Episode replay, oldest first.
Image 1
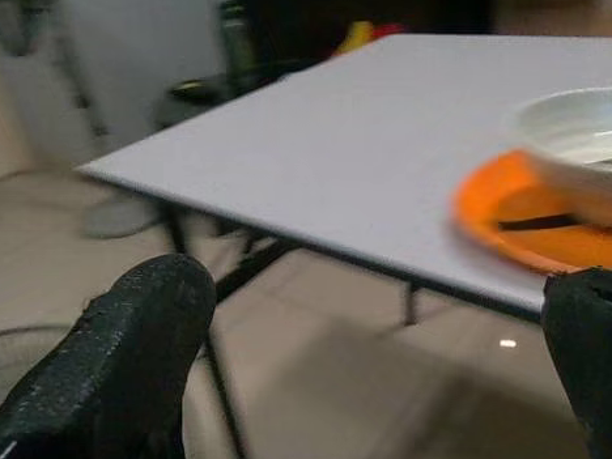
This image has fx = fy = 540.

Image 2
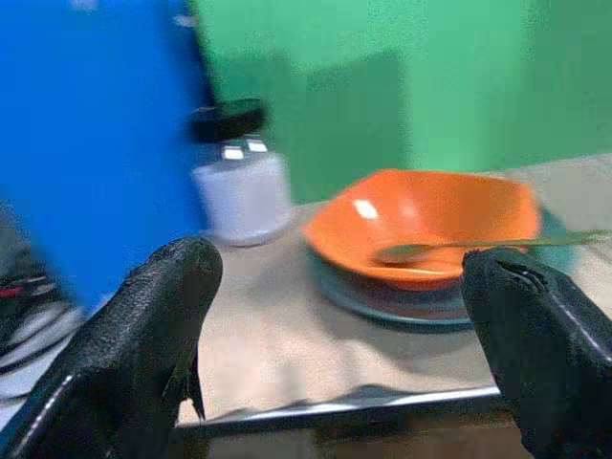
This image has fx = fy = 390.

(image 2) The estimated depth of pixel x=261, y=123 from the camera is 42.7 centimeters.
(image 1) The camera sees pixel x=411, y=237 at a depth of 40.3 centimeters.
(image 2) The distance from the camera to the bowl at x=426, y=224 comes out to 38.1 centimeters.
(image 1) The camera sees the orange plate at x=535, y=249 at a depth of 34.2 centimeters.
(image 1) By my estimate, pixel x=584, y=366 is 8.0 centimeters from the camera.
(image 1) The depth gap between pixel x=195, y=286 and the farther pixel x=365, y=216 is 35.3 centimeters.
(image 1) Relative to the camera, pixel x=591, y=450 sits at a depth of 7.9 centimeters.
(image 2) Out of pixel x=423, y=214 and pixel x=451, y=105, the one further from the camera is pixel x=451, y=105.
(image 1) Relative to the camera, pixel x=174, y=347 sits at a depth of 8.2 centimeters.
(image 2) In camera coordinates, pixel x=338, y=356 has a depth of 28.2 centimeters.
